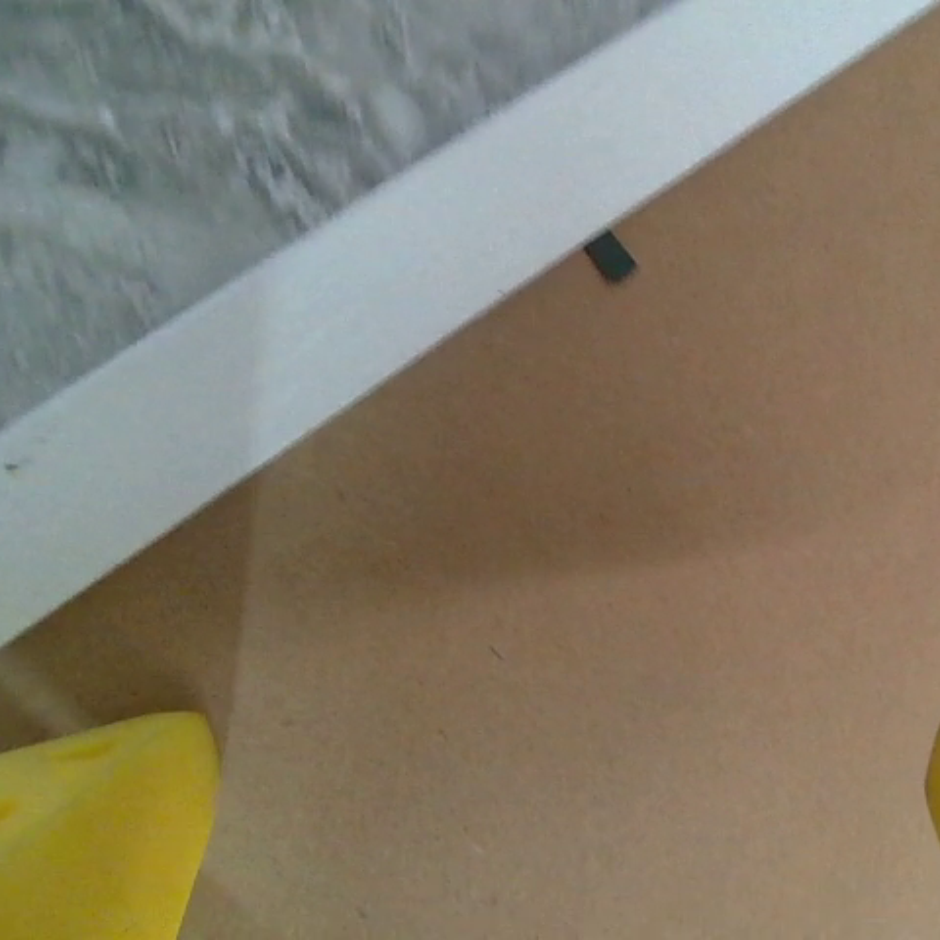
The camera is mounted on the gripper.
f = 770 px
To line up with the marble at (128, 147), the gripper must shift left.
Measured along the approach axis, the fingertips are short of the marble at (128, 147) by 0.038 m.
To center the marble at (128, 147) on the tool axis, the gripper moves 0.058 m left and 0.067 m up.
